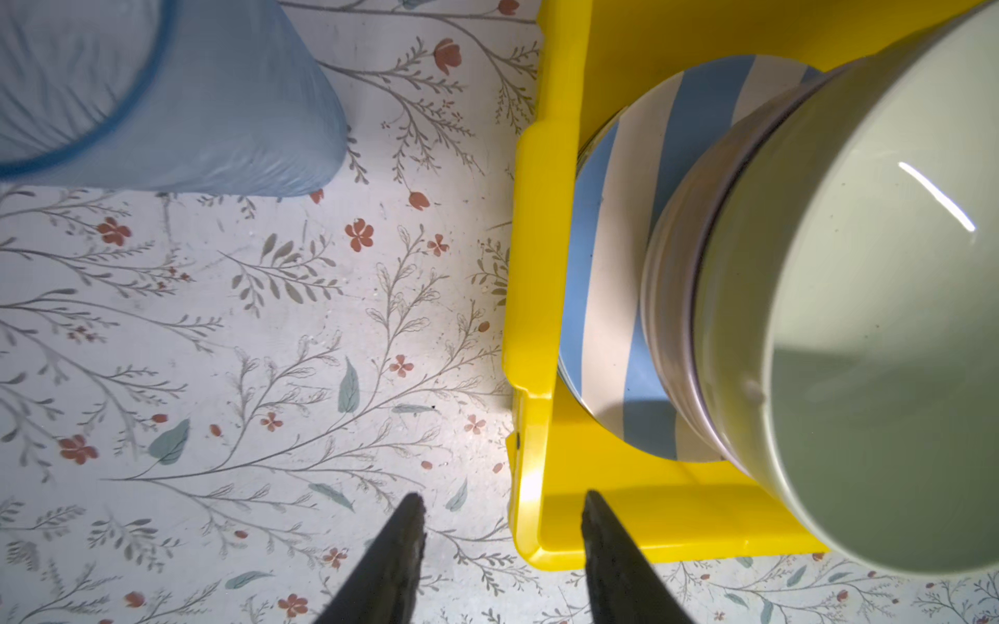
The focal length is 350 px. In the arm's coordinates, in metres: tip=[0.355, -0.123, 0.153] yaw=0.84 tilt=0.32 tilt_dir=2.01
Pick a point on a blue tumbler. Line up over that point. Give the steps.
Blue tumbler: at (178, 102)
Where the gripper would land: (468, 356)
Gap right in the image ≈ -0.066 m
Gap up in the image ≈ 0.094 m
Image right, in the arm's axes = (cos(yaw), sin(yaw)) = (cos(0.84), sin(0.84)) = (0.667, 0.745)
Image up, in the arm's axes = (-sin(yaw), cos(yaw)) = (-0.745, 0.667)
Move = gap right × image right + gap up × image up = -0.066 × (0.667, 0.745) + 0.094 × (-0.745, 0.667) = (-0.114, 0.014) m
New position = tip + move = (0.355, -0.123) + (-0.114, 0.014) = (0.241, -0.109) m
Length of the move = √((-0.114)² + 0.014²) = 0.115 m
Lined up before the move (within 0.02 m)? 0.115 ≥ 0.02, so no
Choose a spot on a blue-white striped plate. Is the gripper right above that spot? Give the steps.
Blue-white striped plate: at (622, 259)
Where the gripper would land: (468, 356)
Gap right in the image ≈ 0.079 m
Gap up in the image ≈ 0.060 m
Image right, in the arm's axes = (cos(yaw), sin(yaw)) = (cos(0.84), sin(0.84)) = (0.667, 0.745)
Image up, in the arm's axes = (-sin(yaw), cos(yaw)) = (-0.745, 0.667)
Move = gap right × image right + gap up × image up = 0.079 × (0.667, 0.745) + 0.060 × (-0.745, 0.667) = (0.008, 0.099) m
New position = tip + move = (0.355, -0.123) + (0.008, 0.099) = (0.363, -0.024) m
Length of the move = √(0.008² + 0.099²) = 0.099 m
Lined up (within 0.02 m)? 0.099 ≥ 0.02, so no
